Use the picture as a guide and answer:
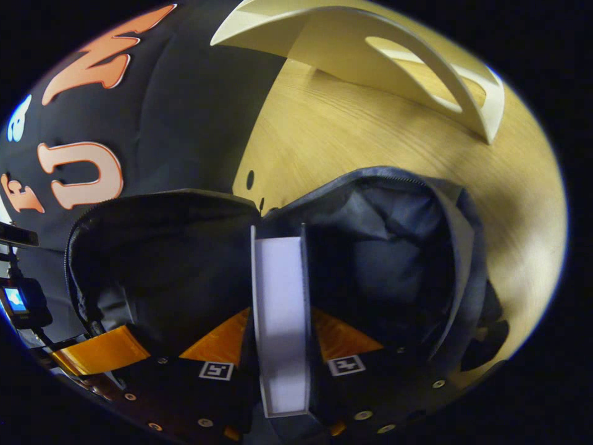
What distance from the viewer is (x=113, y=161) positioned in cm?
32.7

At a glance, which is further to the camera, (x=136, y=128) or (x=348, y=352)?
(x=136, y=128)

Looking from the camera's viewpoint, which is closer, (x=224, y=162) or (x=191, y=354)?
(x=191, y=354)

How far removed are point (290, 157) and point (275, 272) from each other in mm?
253

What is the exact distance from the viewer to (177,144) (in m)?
0.411

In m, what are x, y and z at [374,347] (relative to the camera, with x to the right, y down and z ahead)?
(0.039, 0.065, 0.070)

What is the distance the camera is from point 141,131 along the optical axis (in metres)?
0.321

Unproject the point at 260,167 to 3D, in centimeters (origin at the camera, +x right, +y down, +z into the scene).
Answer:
(-7.6, -14.1, 42.1)

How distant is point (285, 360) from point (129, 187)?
2.047ft

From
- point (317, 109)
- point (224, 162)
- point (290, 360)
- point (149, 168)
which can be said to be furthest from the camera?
point (224, 162)

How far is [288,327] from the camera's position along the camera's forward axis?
10.4 centimetres

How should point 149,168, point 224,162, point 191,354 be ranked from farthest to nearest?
point 224,162, point 149,168, point 191,354

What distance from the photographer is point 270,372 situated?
0.088m

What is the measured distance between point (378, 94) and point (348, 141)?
7.9 centimetres

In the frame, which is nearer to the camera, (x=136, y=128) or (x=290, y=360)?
(x=290, y=360)

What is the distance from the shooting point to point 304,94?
0.277 meters

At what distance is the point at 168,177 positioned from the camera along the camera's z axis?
47.7cm

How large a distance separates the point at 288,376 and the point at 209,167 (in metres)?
0.592

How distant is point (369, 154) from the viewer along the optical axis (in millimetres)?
187

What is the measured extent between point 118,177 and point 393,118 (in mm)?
633

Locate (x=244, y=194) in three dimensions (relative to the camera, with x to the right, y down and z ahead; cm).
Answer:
(-13.7, -8.5, 51.3)

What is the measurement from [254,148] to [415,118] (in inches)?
16.38

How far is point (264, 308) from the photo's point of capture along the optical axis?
108mm
